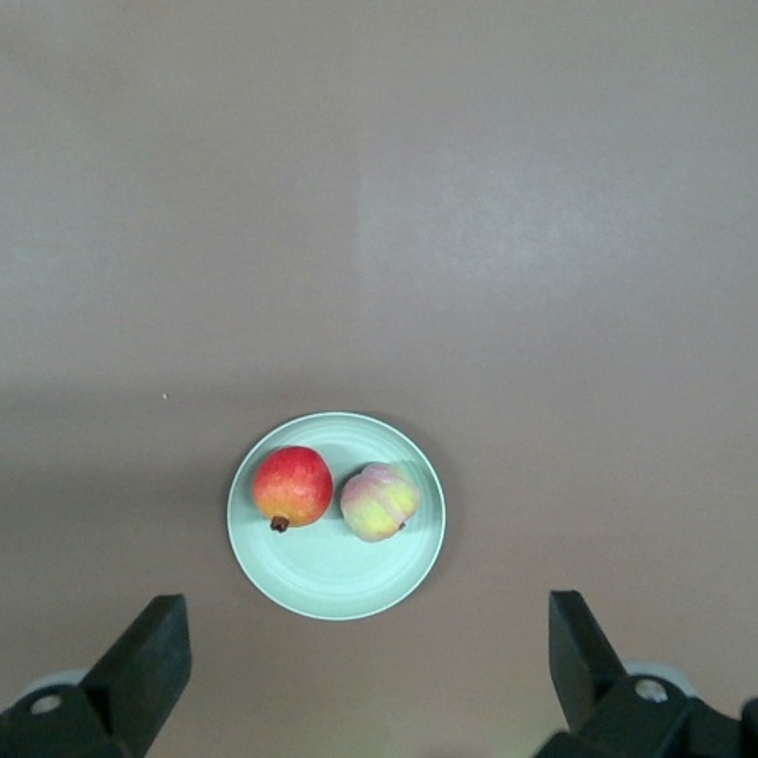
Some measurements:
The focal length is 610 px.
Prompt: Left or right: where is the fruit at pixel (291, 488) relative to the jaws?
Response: Left.

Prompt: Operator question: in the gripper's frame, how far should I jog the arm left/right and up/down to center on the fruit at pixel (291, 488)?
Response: 97 mm to the left / 88 mm down.

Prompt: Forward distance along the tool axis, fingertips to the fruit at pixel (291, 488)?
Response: Approx. 405 mm.

